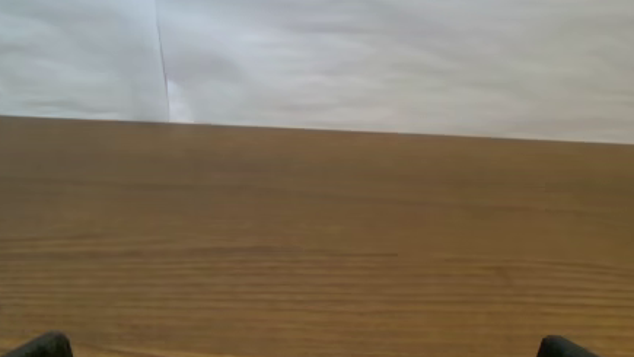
nearer the camera? the spot at column 468, row 142 or the spot at column 566, row 257
A: the spot at column 566, row 257
B: the spot at column 468, row 142
=> A: the spot at column 566, row 257
nearer the camera? the spot at column 541, row 143 or the spot at column 325, row 274
A: the spot at column 325, row 274
B: the spot at column 541, row 143
=> A: the spot at column 325, row 274
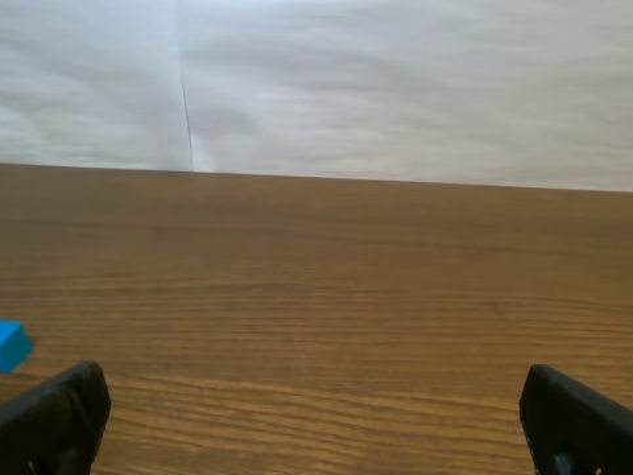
nearer the camera? the spot at column 99, row 207 or the spot at column 443, row 252
A: the spot at column 99, row 207
B: the spot at column 443, row 252
=> B: the spot at column 443, row 252
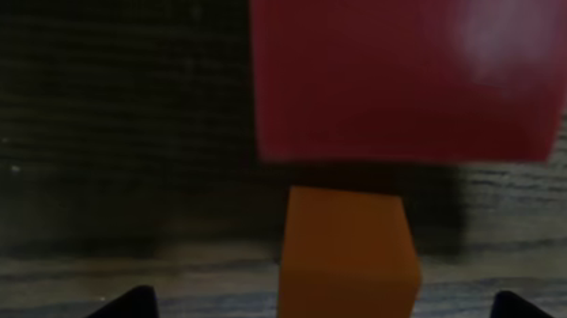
nearer the camera? the spot at column 324, row 246 or the spot at column 488, row 280
A: the spot at column 488, row 280
B: the spot at column 324, row 246
=> B: the spot at column 324, row 246
